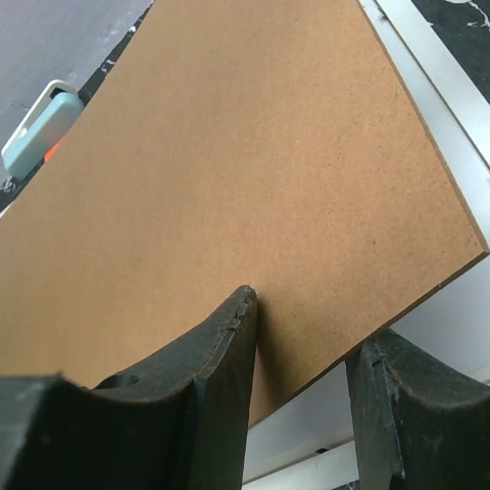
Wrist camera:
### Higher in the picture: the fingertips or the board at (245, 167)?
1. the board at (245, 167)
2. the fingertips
1. the board at (245, 167)

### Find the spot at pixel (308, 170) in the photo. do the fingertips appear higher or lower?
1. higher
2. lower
2. lower

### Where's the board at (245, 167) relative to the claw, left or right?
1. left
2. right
1. left

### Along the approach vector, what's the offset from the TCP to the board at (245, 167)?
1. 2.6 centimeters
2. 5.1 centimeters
2. 5.1 centimeters

